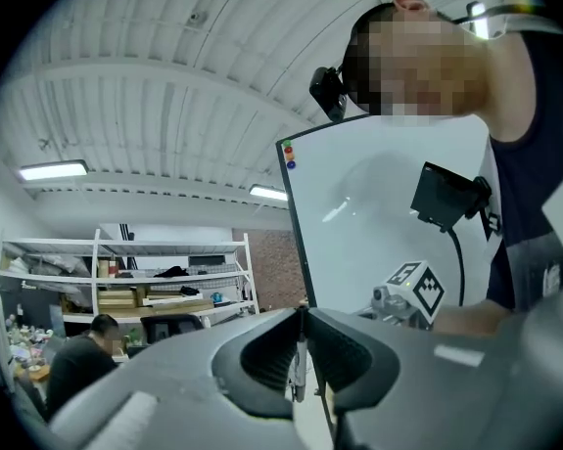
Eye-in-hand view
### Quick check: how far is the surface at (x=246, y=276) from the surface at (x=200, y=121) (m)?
About 2.0 metres

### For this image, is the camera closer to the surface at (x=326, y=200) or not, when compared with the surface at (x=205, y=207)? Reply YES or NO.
YES

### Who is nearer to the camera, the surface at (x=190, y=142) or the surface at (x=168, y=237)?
The surface at (x=190, y=142)

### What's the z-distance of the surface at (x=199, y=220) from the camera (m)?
About 2.5 metres

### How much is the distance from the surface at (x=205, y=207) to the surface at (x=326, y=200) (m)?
About 2.7 metres

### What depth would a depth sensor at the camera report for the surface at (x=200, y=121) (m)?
About 1.3 metres

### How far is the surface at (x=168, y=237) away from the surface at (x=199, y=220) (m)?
About 1.6 metres

